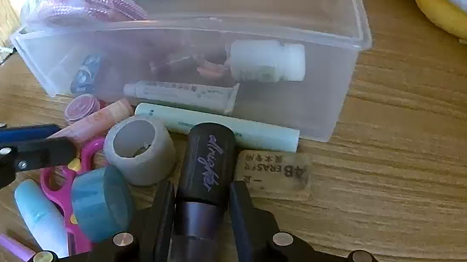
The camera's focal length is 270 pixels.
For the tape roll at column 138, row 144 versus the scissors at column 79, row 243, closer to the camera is the scissors.
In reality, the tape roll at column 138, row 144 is 0.04 m wide.
